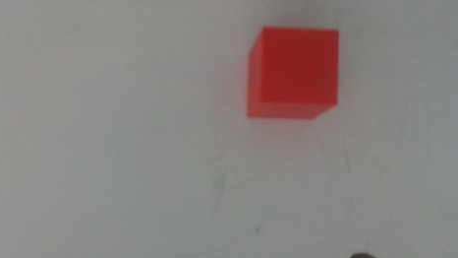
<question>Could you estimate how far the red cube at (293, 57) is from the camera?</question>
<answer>roughly 27.4 cm</answer>
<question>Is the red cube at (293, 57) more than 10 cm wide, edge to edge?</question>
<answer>no</answer>
